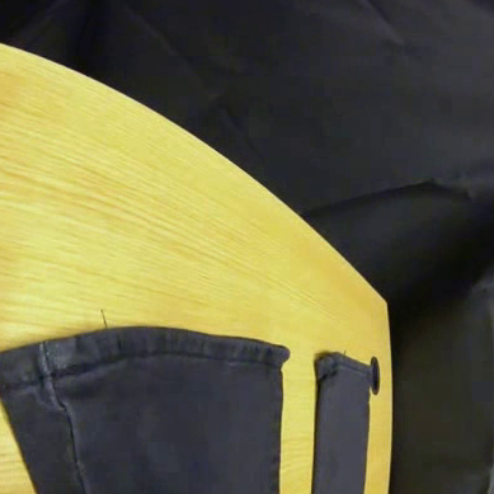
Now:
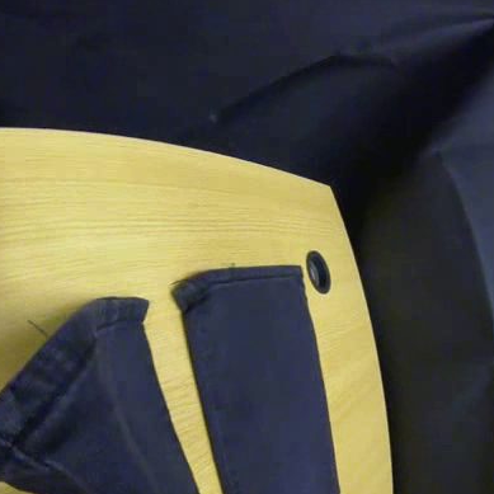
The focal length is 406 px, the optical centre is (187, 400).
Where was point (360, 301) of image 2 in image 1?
[389, 409]
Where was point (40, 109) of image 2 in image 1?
hidden
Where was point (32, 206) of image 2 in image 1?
[260, 251]
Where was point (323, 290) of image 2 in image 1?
[375, 391]
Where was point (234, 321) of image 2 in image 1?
[341, 398]
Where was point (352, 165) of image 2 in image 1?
[408, 287]
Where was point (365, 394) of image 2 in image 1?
[378, 486]
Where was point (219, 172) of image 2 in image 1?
[342, 270]
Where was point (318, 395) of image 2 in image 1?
[362, 476]
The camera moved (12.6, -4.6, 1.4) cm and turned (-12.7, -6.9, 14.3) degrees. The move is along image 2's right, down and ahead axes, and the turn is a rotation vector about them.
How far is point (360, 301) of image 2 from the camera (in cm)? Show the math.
Match in image 1: (389, 409)
Lens distortion: too large to triangulate
Depth by eye ≈ 52.2 cm
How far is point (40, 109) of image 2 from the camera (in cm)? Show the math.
Match in image 1: hidden, so can't triangulate
Depth by eye ≈ 46.8 cm
